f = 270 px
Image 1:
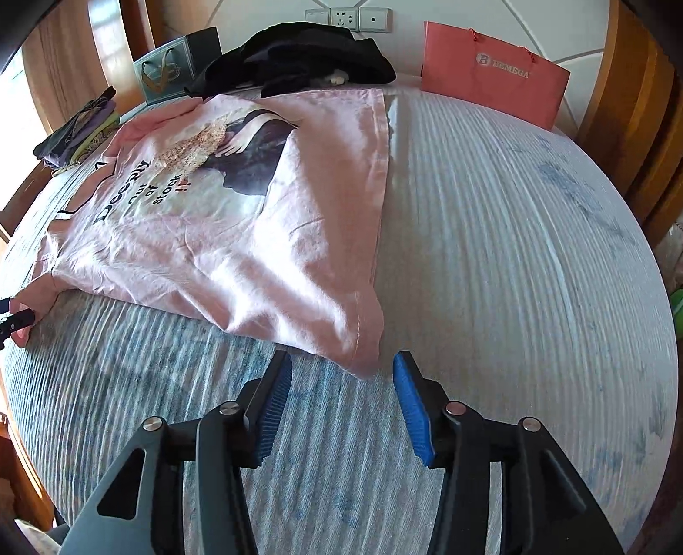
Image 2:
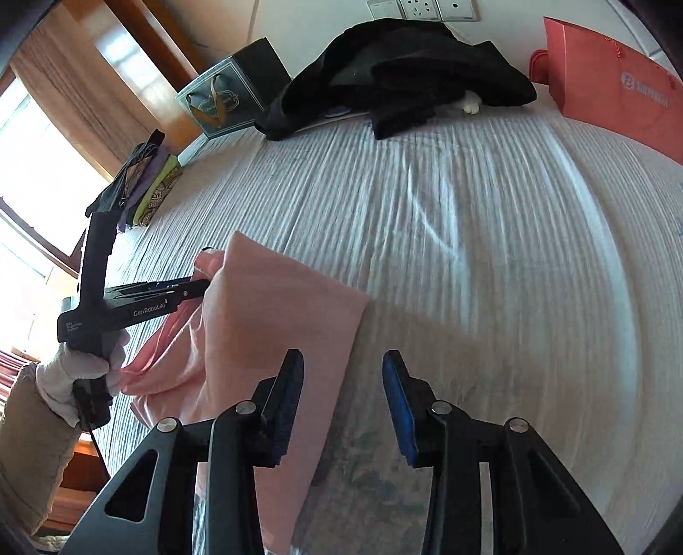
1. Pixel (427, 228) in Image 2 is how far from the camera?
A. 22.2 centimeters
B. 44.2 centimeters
A
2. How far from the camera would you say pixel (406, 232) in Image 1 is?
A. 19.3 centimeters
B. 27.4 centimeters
A
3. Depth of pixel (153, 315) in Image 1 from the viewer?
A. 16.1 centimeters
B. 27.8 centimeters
A
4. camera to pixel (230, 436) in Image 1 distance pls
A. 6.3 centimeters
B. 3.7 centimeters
A
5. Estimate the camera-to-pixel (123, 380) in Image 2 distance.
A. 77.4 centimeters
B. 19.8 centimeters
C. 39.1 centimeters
B
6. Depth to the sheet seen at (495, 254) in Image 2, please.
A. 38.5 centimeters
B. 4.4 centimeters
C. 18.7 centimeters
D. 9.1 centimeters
C
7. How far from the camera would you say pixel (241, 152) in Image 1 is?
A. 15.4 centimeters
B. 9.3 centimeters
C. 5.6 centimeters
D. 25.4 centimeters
D
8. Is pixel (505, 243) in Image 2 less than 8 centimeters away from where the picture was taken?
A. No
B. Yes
A
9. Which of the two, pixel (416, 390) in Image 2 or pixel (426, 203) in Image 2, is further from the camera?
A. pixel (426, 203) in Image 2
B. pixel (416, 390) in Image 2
A
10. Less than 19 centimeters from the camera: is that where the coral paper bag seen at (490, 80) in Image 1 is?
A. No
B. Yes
A
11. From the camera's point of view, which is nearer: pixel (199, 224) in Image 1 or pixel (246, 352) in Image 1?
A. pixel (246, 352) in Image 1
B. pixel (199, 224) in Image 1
A
